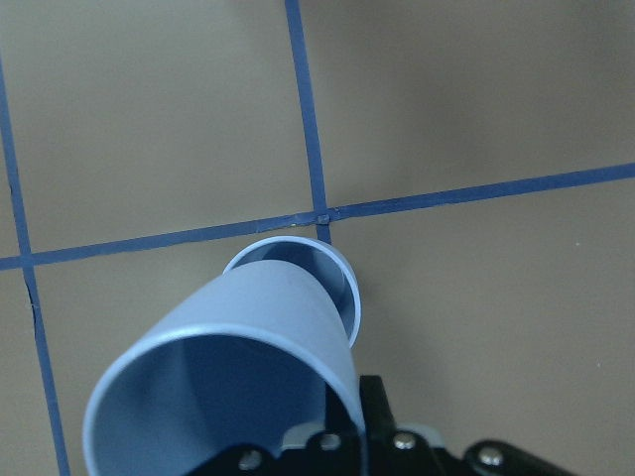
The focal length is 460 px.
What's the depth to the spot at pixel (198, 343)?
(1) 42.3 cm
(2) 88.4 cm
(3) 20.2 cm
3
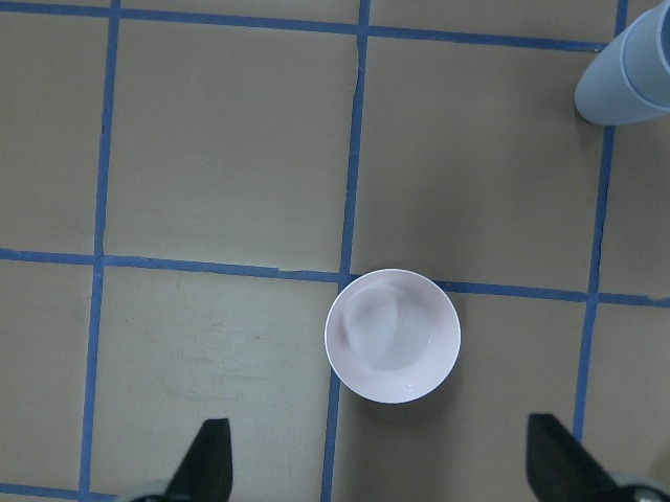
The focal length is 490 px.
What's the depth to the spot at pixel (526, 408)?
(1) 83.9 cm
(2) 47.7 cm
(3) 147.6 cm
2
